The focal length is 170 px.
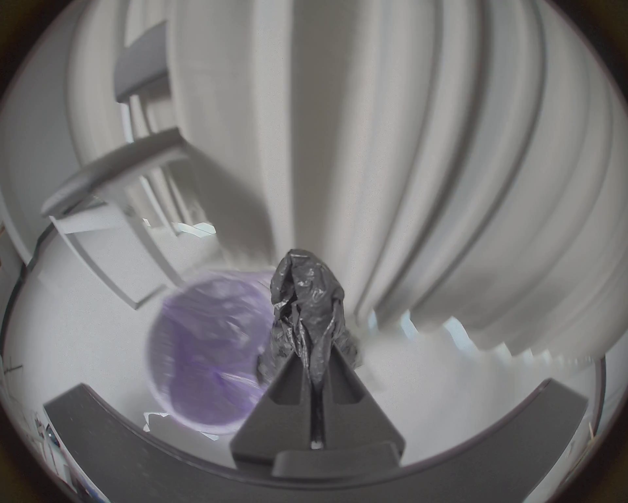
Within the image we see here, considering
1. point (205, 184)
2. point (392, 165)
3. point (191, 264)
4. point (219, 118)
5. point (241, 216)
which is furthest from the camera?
point (191, 264)

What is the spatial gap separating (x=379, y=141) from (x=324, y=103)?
0.284 ft

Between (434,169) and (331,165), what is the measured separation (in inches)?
5.70

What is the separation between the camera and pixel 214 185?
0.32 metres

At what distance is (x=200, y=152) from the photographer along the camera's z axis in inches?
10.18

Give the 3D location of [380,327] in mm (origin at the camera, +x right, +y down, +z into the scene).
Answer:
(172, 191, 393)

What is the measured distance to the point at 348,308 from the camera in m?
0.37

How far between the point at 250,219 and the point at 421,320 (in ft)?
1.68

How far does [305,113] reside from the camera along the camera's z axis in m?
0.17

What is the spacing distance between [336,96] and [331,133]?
0.05 meters

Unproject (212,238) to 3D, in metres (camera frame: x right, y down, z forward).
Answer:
(-0.426, -0.060, 0.644)

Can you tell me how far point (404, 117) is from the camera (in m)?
0.11

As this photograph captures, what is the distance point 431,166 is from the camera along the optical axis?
0.13 metres

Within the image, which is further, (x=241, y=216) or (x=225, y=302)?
(x=241, y=216)

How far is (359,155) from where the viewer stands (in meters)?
0.21

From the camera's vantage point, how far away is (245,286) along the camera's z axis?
24.6cm

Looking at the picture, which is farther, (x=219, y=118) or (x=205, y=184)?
(x=205, y=184)

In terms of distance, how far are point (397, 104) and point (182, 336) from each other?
398 millimetres

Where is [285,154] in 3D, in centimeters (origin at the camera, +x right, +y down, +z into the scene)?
(-3.6, -12.3, 19.3)

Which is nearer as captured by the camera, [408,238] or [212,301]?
[408,238]

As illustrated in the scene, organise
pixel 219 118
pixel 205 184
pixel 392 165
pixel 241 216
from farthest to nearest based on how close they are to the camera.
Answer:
pixel 241 216, pixel 205 184, pixel 219 118, pixel 392 165

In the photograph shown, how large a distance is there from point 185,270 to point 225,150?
1.568ft

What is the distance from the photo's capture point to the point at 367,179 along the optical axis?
19.7cm
